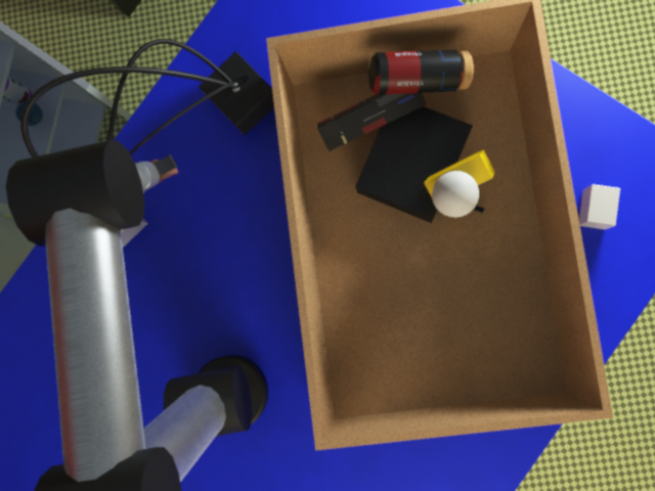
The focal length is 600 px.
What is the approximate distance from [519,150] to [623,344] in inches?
37.72

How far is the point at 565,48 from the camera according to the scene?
1793mm

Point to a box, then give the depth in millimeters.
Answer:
(366, 117), 960 millimeters

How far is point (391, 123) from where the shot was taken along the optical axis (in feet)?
3.22

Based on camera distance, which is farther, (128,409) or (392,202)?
(392,202)

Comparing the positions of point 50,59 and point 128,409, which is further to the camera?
point 50,59

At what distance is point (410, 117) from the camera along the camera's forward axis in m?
0.98

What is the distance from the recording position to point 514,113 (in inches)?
40.05

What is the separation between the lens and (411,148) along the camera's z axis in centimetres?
97.3

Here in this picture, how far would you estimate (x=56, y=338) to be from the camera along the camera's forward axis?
58.0 cm

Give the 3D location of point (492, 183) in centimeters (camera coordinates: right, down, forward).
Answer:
(27.7, -10.4, 100.9)

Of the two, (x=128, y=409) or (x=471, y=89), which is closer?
(x=128, y=409)

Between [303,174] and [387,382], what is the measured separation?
376 mm

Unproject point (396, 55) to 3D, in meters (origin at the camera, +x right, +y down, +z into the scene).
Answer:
(0.101, -0.276, 0.879)

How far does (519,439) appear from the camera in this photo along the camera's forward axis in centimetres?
96.7

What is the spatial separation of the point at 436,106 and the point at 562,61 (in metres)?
0.96

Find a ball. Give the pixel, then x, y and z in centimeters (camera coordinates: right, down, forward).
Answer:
(455,193), at (17.9, -7.2, 84.2)

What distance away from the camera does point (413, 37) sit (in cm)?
93.4

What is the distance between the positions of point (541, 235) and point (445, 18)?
0.38 m

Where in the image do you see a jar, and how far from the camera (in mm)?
[420,72], 878 mm
